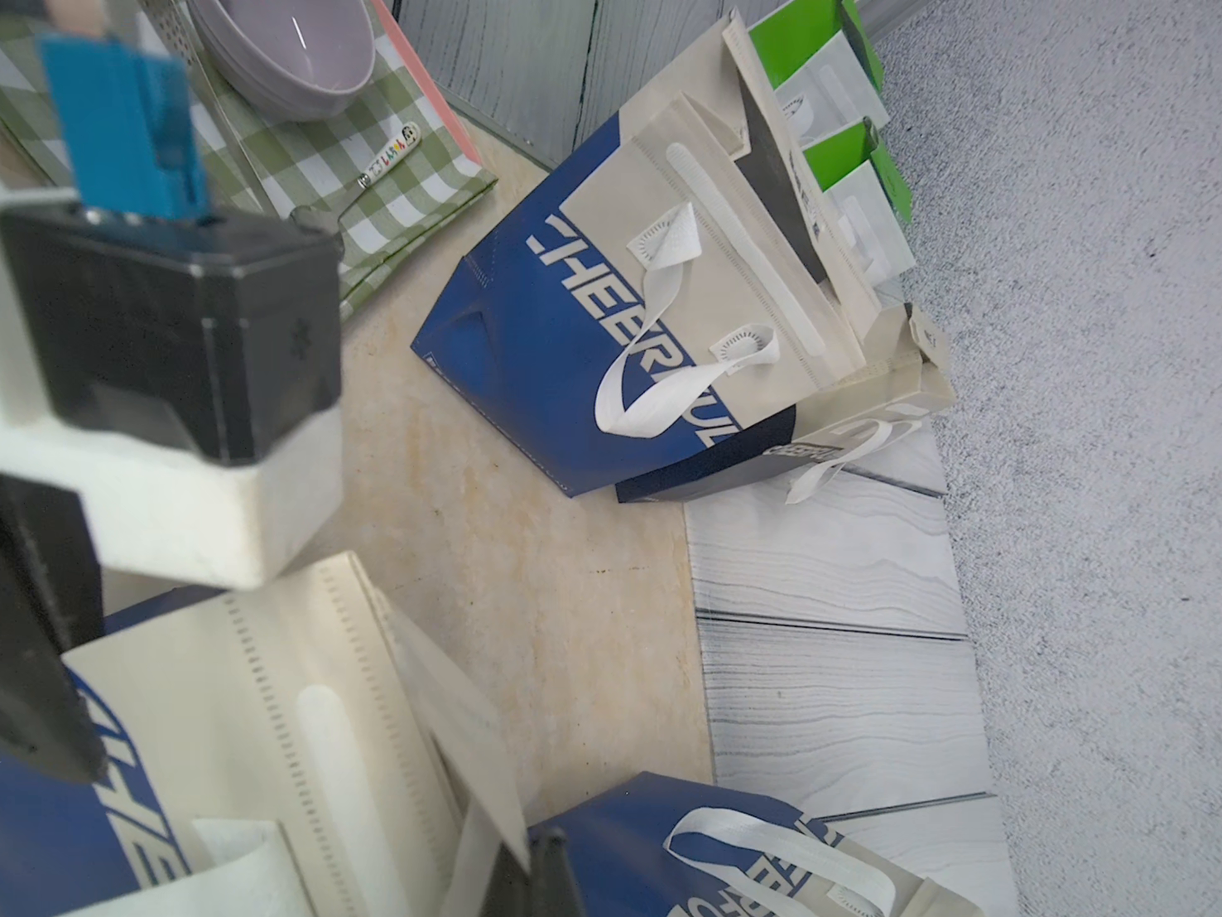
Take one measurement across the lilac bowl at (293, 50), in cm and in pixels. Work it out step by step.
True size ≈ 9.7 cm
Edges: (214, 60), (374, 60)
Size in the image = 374 − 214 = 160 px
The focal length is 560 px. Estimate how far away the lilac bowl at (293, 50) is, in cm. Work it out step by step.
Depth = focal length × true size / size in the image = 560 × 9.7 / 160 = 34.0 cm
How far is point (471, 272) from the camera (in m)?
0.373
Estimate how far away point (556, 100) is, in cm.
55.2
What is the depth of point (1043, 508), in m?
0.444
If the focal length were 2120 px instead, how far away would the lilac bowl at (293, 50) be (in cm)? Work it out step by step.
Depth = focal length × true size / size in the image = 2120 × 9.7 / 160 = 128.5 cm
